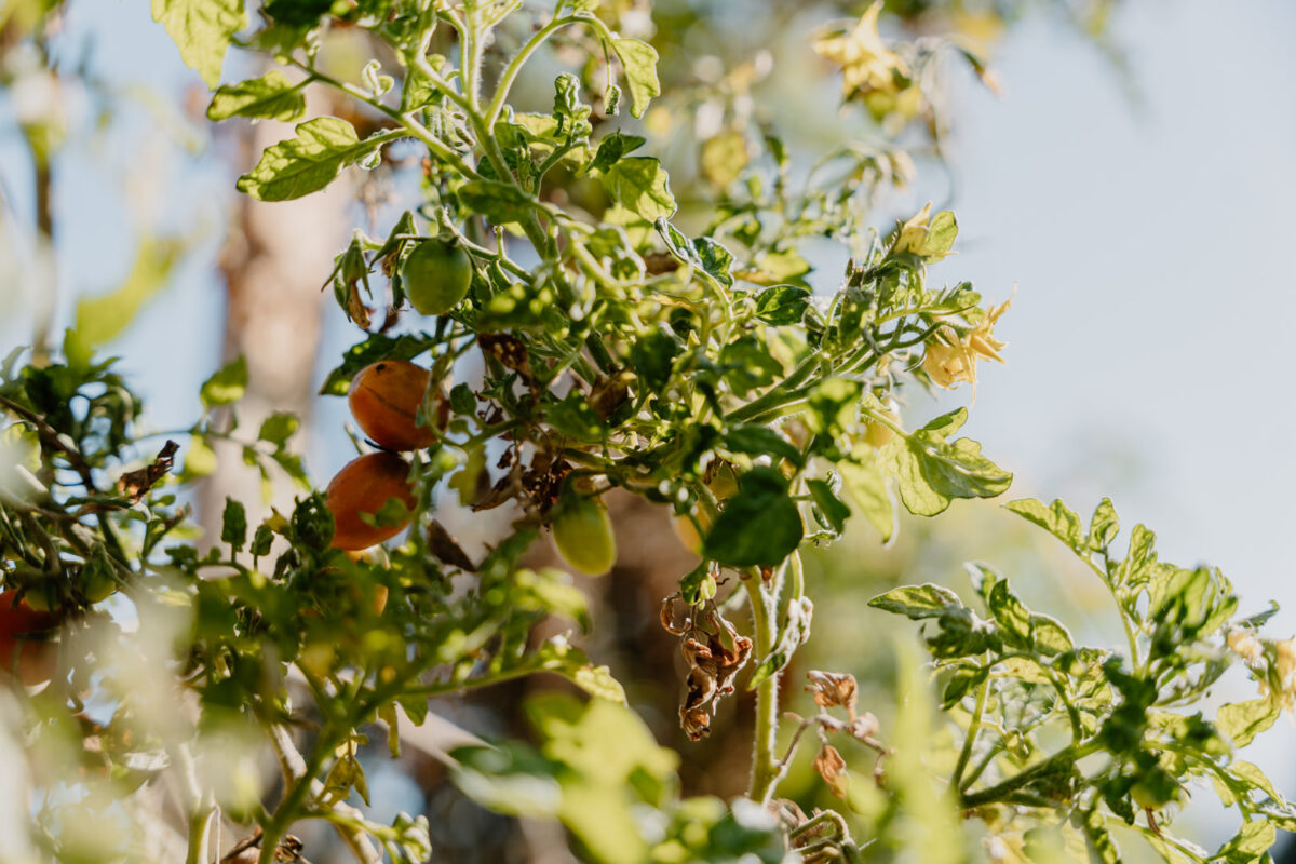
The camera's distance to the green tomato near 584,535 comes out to 452 mm.
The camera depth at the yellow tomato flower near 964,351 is 494 mm.
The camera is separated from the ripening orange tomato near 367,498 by 541 mm.
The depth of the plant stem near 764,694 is 523 mm.
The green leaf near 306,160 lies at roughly 470 mm from the camera.
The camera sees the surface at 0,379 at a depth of 565 mm.
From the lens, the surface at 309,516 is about 503 mm away.
